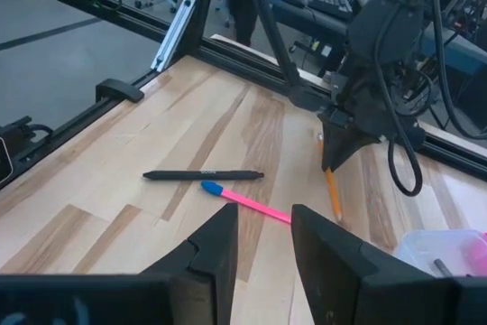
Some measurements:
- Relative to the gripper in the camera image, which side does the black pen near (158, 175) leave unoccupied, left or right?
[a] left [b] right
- b
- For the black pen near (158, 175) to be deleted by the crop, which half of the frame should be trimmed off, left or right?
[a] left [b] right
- a
